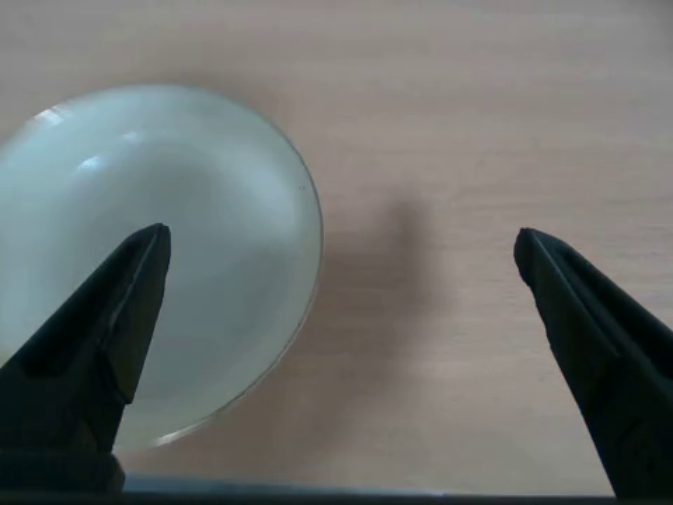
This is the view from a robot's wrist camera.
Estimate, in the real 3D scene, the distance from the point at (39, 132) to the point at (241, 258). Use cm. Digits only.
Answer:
11.5
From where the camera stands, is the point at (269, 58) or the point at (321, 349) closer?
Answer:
point at (321, 349)
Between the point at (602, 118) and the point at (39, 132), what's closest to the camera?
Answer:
point at (39, 132)
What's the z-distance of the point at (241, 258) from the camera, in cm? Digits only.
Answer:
21.1
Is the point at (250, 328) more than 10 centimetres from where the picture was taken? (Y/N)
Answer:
Y
